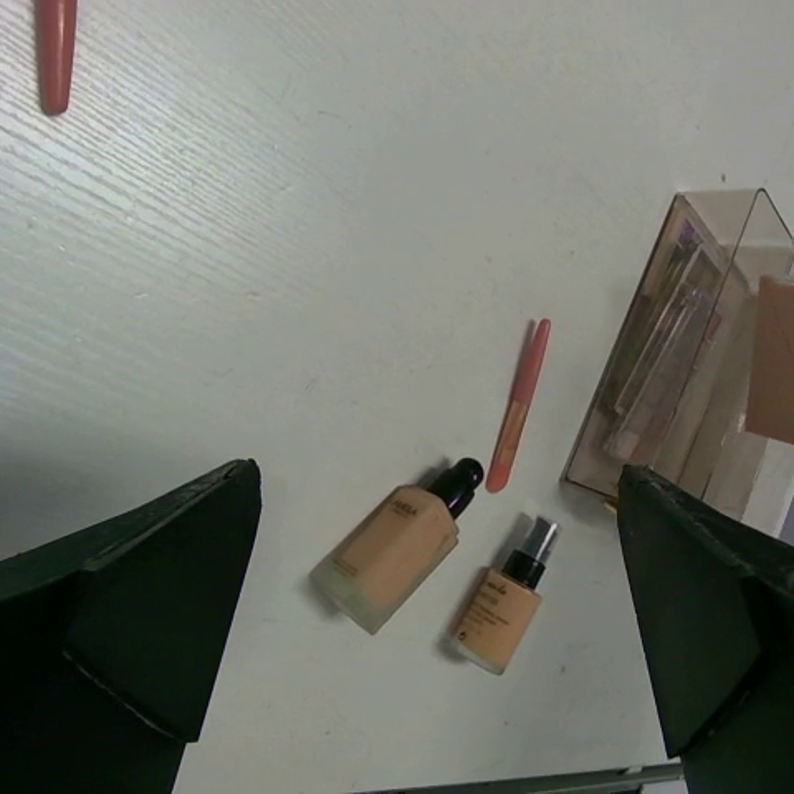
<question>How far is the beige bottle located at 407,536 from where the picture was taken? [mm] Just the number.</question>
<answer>317</answer>
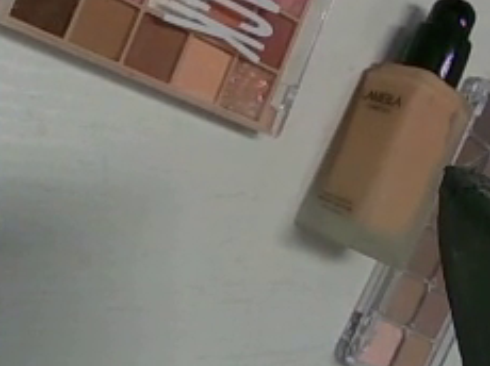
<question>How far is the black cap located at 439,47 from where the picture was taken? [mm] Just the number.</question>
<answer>308</answer>
